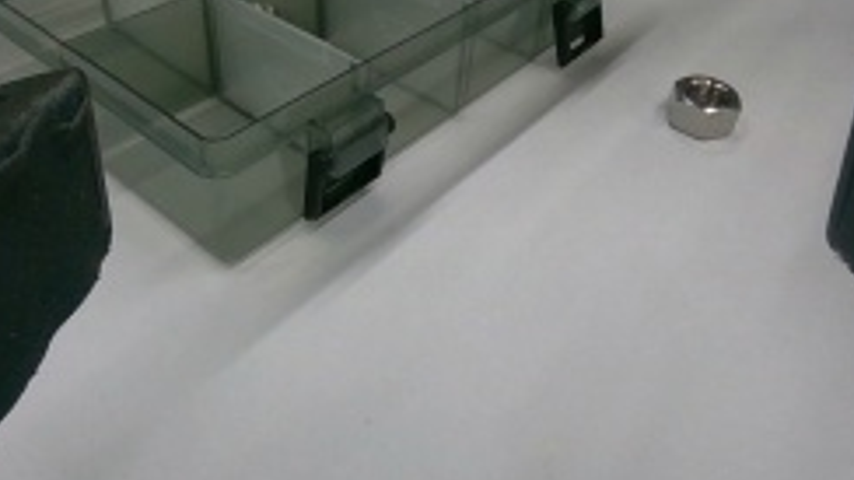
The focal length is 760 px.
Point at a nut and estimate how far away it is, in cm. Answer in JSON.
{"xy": [701, 106], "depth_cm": 25.0}
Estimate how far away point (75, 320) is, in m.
0.18
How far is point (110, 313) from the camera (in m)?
0.18
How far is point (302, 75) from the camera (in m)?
0.21
